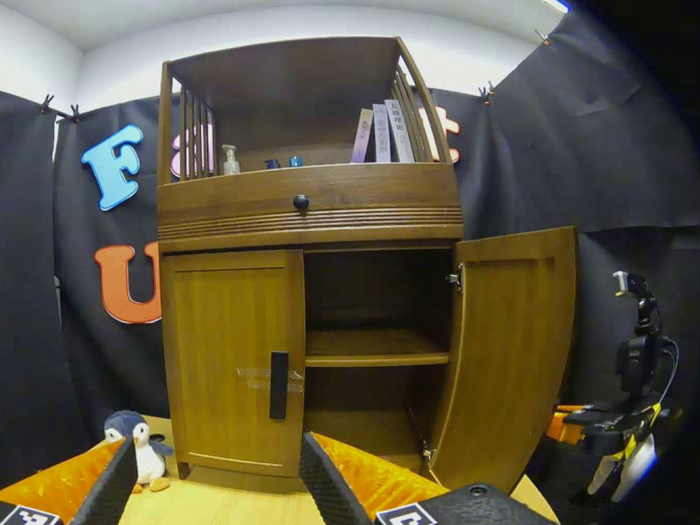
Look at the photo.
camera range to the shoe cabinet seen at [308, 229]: 0.530m
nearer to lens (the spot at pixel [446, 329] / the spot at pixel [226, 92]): The spot at pixel [446, 329]
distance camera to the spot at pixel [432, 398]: 0.630m
